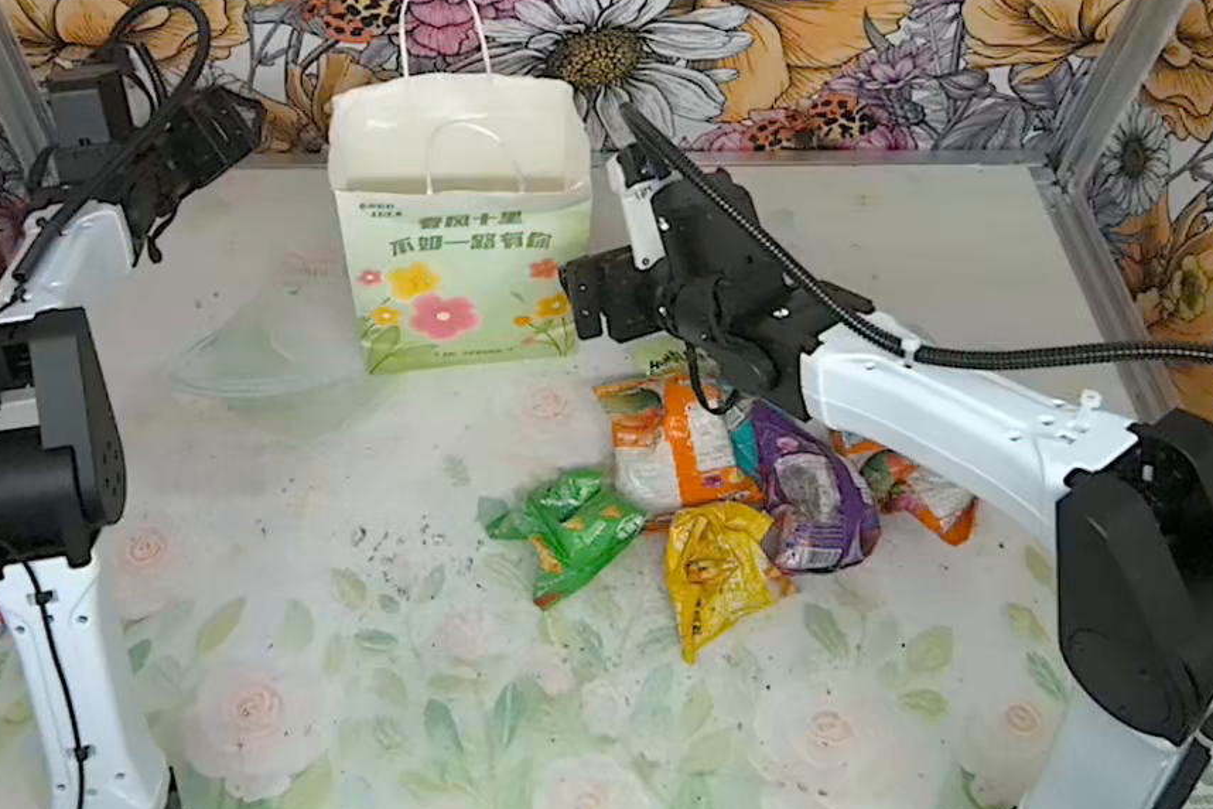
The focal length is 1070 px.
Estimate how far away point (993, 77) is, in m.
1.21
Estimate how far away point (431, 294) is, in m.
0.96
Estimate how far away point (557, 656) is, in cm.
87.8
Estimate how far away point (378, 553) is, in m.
0.93
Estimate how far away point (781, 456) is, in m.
0.91
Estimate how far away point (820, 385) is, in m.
0.63
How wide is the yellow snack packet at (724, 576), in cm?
8.9
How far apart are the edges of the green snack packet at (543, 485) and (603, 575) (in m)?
0.09
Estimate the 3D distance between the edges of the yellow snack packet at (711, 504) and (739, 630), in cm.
9.9
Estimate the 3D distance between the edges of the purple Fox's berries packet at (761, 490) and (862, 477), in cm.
8.5
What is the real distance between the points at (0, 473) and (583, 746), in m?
0.49
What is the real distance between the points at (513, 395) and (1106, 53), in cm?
74.3
